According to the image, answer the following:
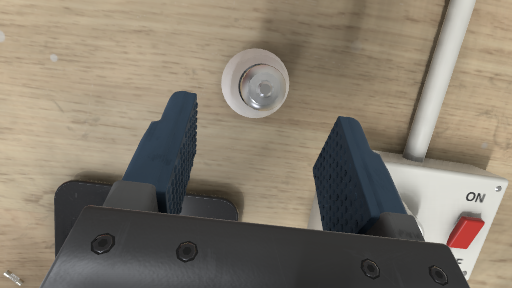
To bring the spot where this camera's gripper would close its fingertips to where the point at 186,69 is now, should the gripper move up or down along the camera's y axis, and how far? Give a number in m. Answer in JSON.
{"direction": "up", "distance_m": 0.063}

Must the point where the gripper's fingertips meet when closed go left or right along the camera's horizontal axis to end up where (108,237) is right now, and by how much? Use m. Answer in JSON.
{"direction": "left", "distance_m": 0.035}

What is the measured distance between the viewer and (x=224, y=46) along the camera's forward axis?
23.9cm

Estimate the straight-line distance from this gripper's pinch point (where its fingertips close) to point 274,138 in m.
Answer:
0.132

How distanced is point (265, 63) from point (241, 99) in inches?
1.07

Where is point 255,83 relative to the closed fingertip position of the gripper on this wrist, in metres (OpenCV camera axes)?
(-0.003, -0.029, 0.016)

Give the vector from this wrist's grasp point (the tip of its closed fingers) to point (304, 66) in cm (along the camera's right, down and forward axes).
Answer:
(4.2, -6.7, 11.6)

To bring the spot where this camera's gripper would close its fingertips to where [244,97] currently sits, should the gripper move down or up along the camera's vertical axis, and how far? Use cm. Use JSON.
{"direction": "up", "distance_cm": 2.2}

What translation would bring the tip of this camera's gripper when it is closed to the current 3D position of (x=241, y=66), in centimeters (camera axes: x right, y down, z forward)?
(-1.3, -4.8, 4.8)

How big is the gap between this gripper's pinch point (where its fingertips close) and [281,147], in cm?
13.6

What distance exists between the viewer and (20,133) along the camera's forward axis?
0.245 m

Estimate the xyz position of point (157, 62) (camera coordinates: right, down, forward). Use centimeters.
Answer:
(-8.7, -7.2, 23.8)

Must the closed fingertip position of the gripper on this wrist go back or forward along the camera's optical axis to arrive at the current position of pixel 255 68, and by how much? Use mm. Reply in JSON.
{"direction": "forward", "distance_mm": 19}

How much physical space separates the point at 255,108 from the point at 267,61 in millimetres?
40

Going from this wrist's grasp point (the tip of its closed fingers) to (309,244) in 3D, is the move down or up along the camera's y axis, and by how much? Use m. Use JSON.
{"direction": "down", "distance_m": 0.029}

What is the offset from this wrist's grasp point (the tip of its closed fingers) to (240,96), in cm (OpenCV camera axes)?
(-1.3, -2.6, 4.0)

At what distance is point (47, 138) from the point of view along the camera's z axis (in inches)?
9.77

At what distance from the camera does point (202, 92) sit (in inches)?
9.74

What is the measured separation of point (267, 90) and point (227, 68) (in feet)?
0.244

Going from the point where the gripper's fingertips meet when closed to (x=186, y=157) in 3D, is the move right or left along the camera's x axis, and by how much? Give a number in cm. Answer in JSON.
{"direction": "left", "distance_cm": 3.0}
